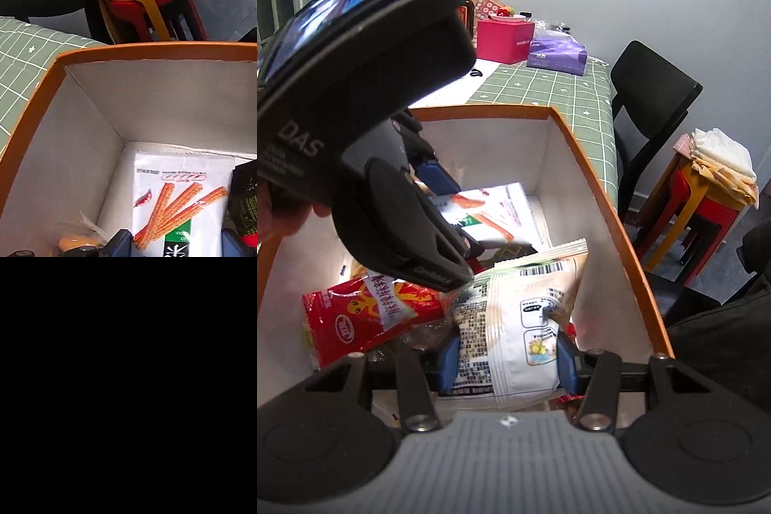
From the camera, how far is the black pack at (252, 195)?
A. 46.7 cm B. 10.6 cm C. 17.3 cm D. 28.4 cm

C

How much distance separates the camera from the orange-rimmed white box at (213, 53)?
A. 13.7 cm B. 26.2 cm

A

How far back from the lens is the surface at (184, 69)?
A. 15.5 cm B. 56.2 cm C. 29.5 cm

A

